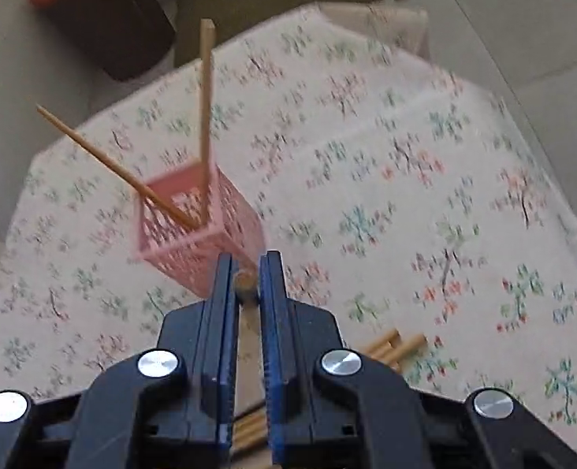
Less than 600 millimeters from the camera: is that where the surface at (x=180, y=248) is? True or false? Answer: true
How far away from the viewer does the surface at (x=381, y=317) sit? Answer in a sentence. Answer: The surface at (x=381, y=317) sits about 376 millimeters away.
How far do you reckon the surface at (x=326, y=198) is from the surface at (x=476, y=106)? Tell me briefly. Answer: About 169 millimeters.
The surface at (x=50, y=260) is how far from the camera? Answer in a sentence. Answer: The camera is 535 millimeters from the surface at (x=50, y=260).
